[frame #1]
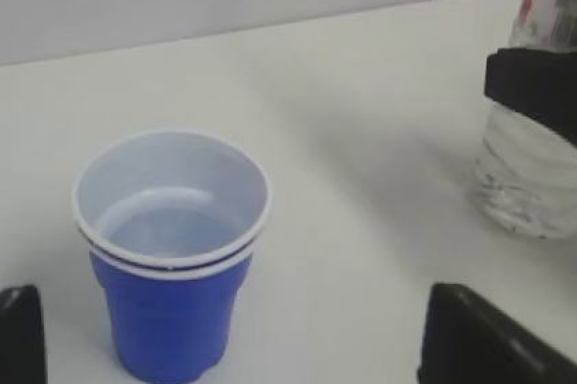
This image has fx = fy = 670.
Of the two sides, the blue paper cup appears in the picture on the left.
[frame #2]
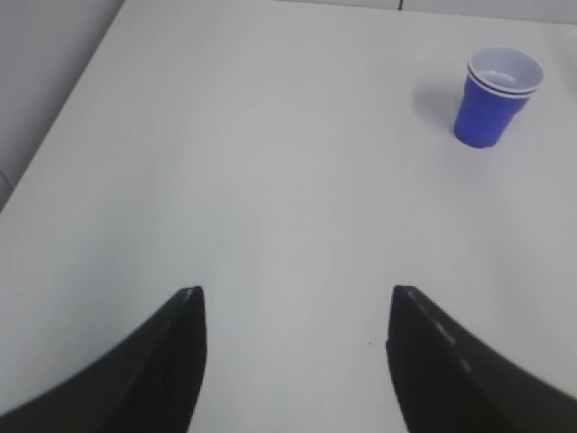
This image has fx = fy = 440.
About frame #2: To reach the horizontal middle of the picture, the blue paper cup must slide left.
